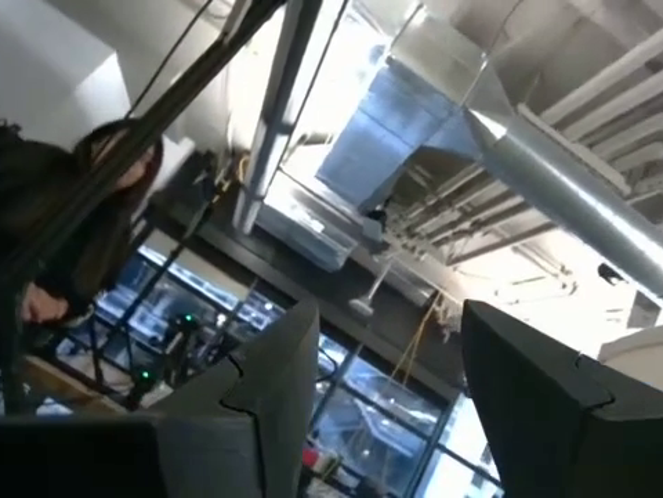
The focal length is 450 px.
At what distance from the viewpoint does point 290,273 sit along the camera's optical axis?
4940mm

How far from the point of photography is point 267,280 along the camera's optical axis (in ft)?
15.942

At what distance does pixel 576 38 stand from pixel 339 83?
4.507 feet

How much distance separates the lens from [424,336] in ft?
16.628

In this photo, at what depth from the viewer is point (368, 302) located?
504.7 centimetres

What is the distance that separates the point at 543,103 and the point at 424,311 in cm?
306.9

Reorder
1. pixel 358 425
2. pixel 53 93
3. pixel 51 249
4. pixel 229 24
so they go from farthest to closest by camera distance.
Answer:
pixel 358 425 > pixel 53 93 > pixel 229 24 > pixel 51 249

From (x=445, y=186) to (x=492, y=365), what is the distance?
3837 millimetres

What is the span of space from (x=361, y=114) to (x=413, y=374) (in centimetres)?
310.8

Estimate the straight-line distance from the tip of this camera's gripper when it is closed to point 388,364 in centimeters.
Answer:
497.2

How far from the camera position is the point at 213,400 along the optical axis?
0.061 m

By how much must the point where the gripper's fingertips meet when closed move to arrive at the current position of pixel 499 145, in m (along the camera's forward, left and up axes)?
(2.257, -0.885, 0.570)

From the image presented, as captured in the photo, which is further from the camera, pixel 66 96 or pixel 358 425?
pixel 358 425

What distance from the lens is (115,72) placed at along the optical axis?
12.466 ft

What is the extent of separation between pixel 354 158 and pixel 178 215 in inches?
59.04

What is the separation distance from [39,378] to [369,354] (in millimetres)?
3686

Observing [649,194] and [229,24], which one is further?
[649,194]

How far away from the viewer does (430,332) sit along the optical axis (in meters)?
5.098

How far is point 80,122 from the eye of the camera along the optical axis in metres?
3.658

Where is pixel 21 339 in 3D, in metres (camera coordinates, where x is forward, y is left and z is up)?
(0.712, 0.475, -0.139)

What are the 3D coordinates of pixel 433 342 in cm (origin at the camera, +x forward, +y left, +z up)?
(506.7, -115.8, -106.1)

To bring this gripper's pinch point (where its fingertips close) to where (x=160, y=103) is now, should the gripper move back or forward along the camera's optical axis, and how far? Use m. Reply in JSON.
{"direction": "forward", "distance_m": 0.727}

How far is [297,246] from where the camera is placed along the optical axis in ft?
16.427

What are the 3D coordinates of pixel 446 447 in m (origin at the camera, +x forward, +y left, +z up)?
(4.702, -1.228, -2.107)

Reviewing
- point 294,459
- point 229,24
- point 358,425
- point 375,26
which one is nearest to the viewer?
point 294,459

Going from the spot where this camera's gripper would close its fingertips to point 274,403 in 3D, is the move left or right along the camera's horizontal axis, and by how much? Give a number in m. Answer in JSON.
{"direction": "left", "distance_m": 0.025}

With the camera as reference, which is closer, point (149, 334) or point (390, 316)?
point (149, 334)
